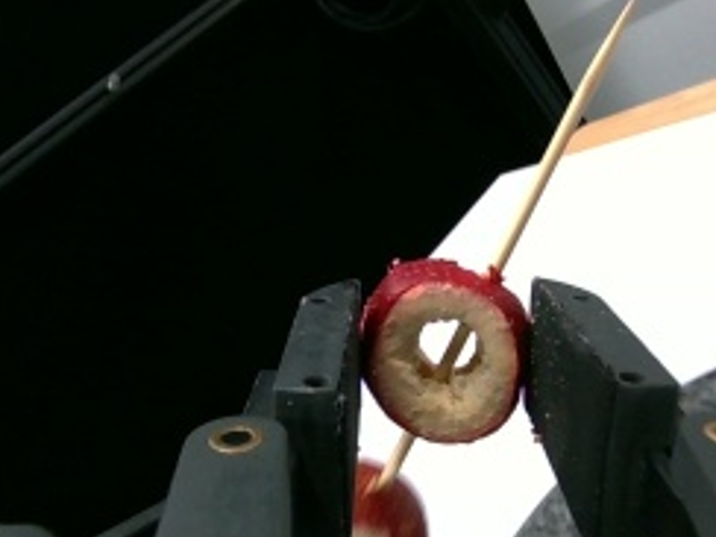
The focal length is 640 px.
point (705, 335) depth value (cm): 23.9
point (118, 39) z-depth (cm): 122.7
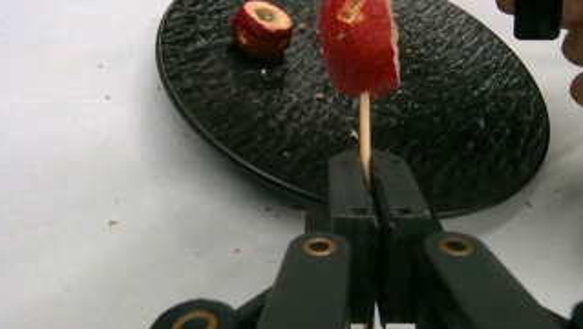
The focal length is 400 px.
the red fruit slice located at (357, 37) depth value (cm): 8.1
point (52, 181) z-depth (cm): 16.1
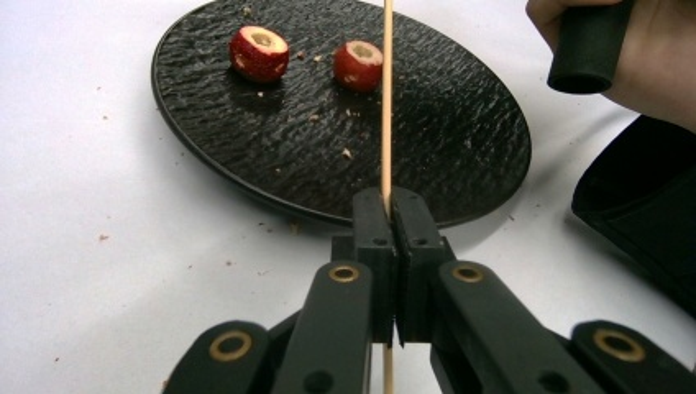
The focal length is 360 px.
the black plate located at (458, 123) depth value (cm): 21.4
point (100, 294) z-depth (cm): 12.0
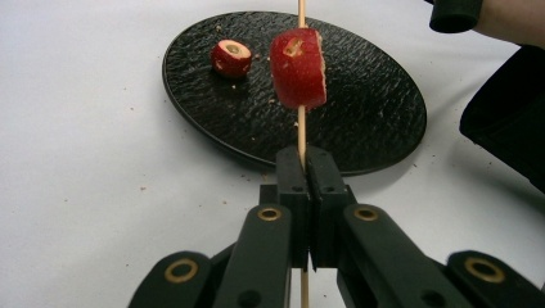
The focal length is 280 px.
the black plate located at (373, 102) depth value (cm): 23.3
point (423, 161) z-depth (cm): 21.4
